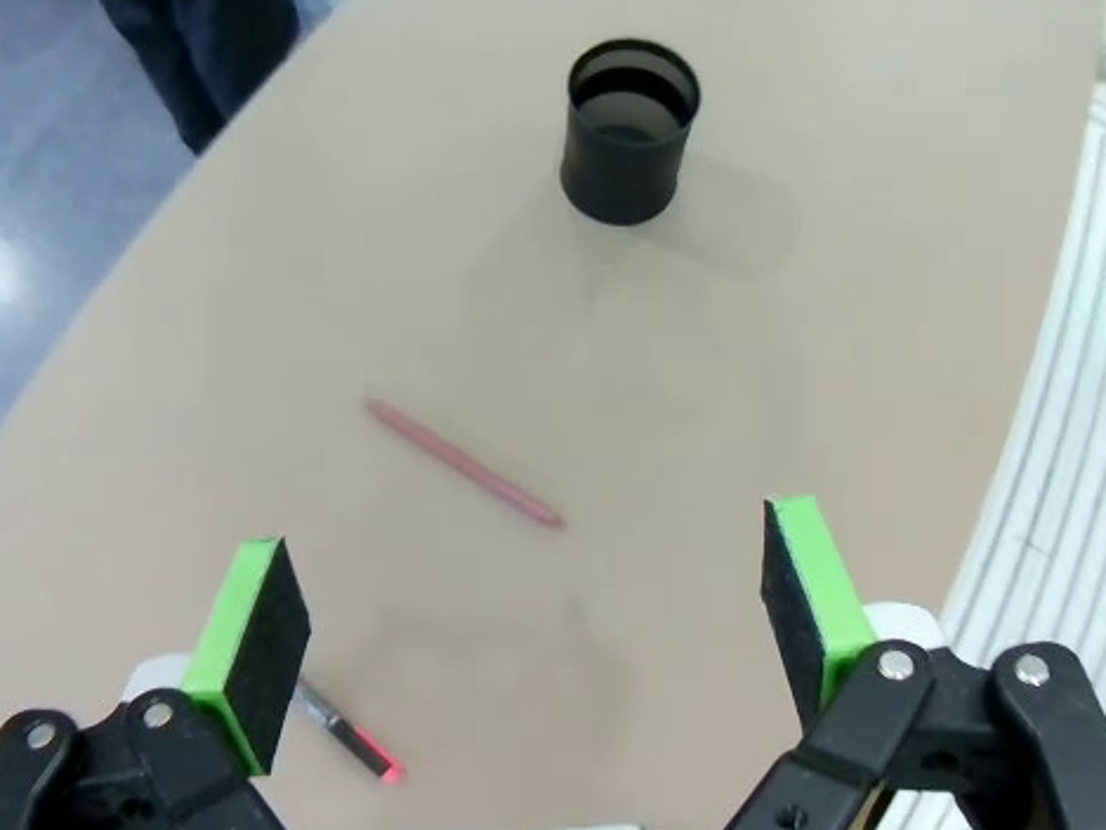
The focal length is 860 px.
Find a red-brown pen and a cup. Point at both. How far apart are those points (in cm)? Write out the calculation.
Red-brown pen: at (385, 413), depth ≈ 53.0 cm
Cup: at (633, 95), depth ≈ 55.7 cm
Difference across the image ≈ 26.3 cm
Depth difference = 55.7 - 53.0 = 2.7 cm
Distance = √(difference across the image² + depth difference²) = √(26.3² + 2.7²) = 26.4 cm
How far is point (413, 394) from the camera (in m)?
0.54
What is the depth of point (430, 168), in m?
0.60
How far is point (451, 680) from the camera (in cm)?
46.9
